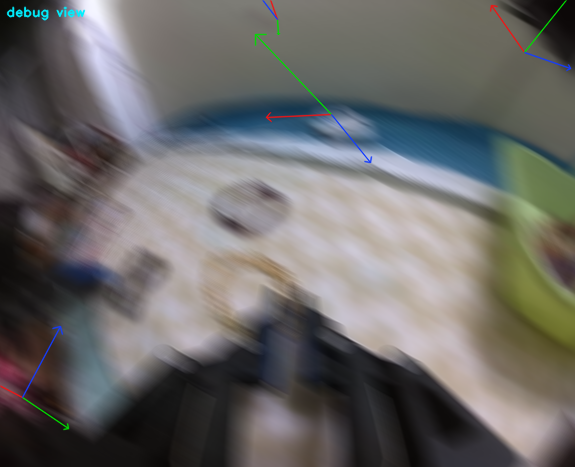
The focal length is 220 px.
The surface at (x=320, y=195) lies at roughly 180 mm from the camera.
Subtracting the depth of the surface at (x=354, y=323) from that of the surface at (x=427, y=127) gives 124 mm.
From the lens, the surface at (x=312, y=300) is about 123 mm away.
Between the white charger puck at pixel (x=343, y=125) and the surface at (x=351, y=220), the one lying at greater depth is the white charger puck at pixel (x=343, y=125).
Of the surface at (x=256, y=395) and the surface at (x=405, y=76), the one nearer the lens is the surface at (x=256, y=395).
